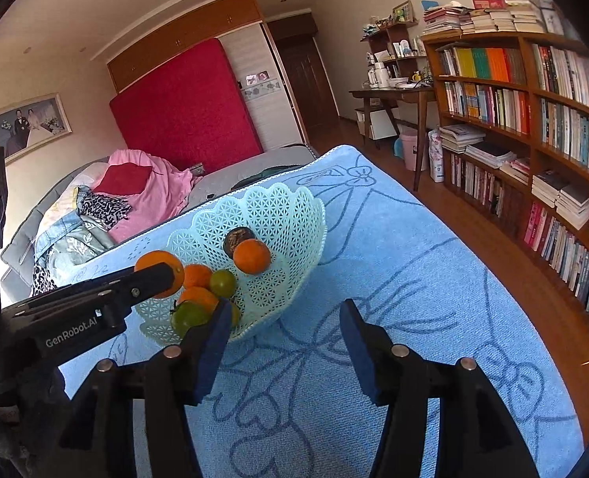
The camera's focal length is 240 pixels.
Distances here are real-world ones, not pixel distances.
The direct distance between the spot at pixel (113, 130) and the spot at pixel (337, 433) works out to 3.8 m.
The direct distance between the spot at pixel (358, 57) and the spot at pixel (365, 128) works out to 1.2 m.
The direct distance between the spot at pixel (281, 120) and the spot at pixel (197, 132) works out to 1.1 m.
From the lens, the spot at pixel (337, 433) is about 0.1 m away.
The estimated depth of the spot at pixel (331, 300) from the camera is 0.2 m.
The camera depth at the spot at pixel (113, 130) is 2.4 m.
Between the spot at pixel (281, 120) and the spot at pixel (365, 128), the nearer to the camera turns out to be the spot at pixel (365, 128).
